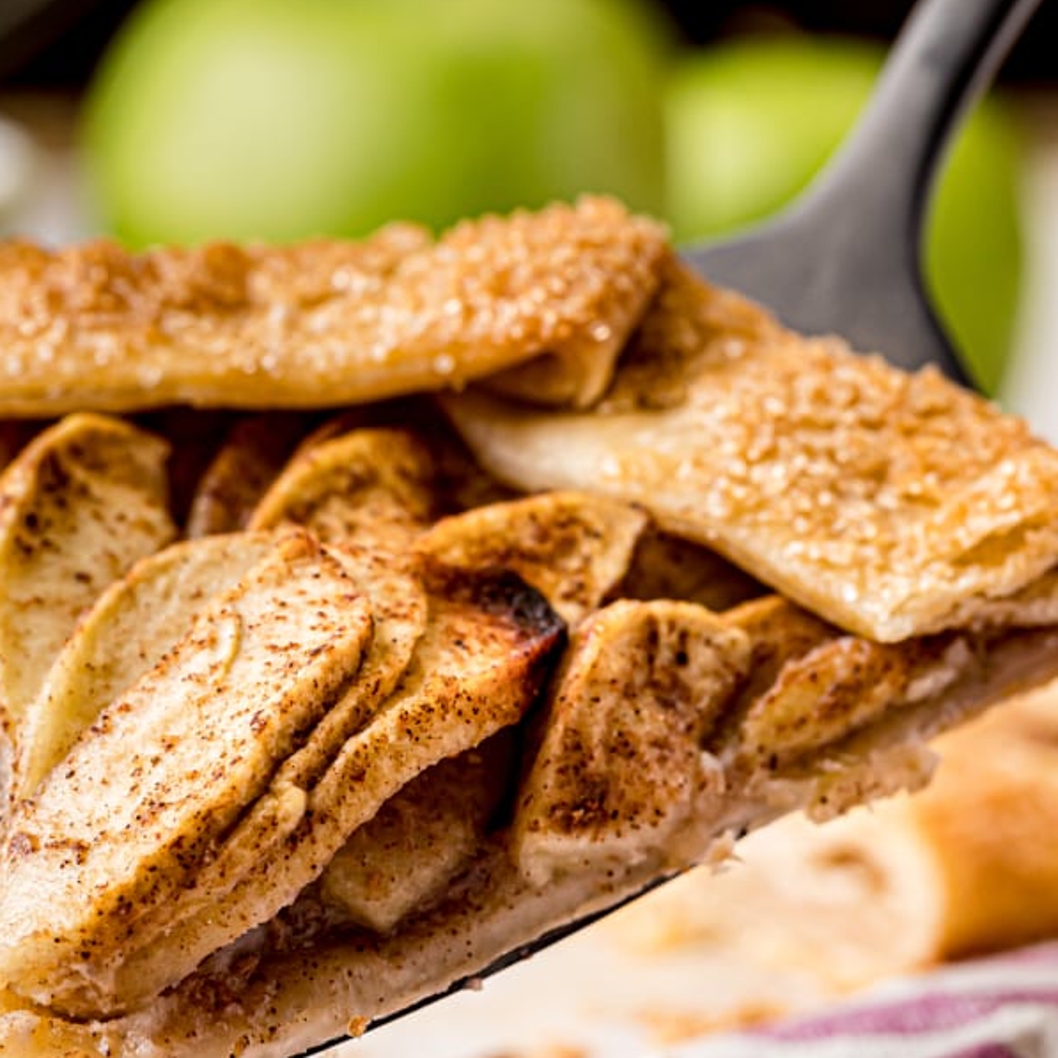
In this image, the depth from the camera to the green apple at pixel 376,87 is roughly 53.7 centimeters.
